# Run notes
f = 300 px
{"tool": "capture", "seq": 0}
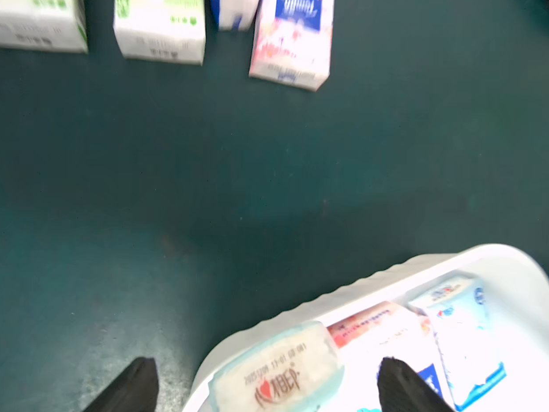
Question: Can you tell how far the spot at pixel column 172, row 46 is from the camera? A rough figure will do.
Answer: approximately 7 inches

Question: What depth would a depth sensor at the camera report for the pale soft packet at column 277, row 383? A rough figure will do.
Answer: approximately 5 inches

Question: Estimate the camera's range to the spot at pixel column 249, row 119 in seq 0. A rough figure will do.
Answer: approximately 8 inches

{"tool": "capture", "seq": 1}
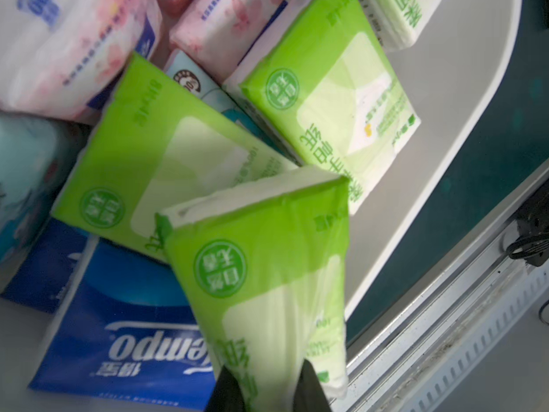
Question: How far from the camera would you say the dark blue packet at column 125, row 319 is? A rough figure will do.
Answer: approximately 4 inches

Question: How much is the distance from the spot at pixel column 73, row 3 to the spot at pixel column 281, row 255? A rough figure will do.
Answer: approximately 3 inches

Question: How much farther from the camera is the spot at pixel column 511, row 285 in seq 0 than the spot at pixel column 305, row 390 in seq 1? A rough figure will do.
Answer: 5 inches

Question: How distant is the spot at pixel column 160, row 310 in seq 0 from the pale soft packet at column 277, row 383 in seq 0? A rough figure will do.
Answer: approximately 4 inches

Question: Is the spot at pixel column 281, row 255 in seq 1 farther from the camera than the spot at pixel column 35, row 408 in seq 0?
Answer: no

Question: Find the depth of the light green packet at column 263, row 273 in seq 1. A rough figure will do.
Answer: approximately 3 inches

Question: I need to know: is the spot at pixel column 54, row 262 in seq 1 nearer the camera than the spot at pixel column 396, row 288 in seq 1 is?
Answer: yes

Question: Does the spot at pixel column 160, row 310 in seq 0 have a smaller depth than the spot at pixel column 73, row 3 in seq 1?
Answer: no

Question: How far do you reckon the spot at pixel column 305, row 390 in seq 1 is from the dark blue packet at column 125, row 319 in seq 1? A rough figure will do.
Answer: approximately 3 inches

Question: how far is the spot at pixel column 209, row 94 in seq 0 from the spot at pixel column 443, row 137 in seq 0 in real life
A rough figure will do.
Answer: approximately 8 inches

